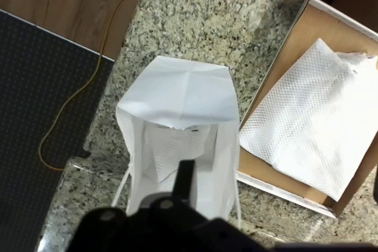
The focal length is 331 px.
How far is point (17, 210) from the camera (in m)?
1.686
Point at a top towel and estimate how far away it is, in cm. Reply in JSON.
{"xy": [318, 118], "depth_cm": 69.0}
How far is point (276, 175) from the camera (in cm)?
79.1
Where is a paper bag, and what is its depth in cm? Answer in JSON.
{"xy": [181, 93], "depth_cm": 42.0}
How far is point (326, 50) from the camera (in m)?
0.623
